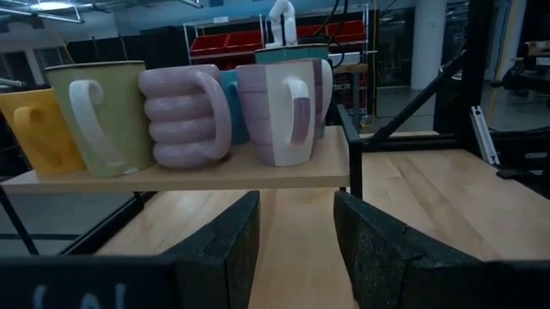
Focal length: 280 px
the handle seen at (26, 114) distance along gripper axis - 0.19 metres
Euclidean distance to the blue mug seen at (228, 78) from fingertips - 0.28 metres
the lilac mug seen at (187, 114) forward offset from the jaw tips along the approach axis - 0.18 metres
horizontal and vertical fingertip correction for the lilac mug seen at (187, 114) - left: 0.10 metres, up: 0.00 metres
the handle seen at (26, 114) horizontal side vs hand - left
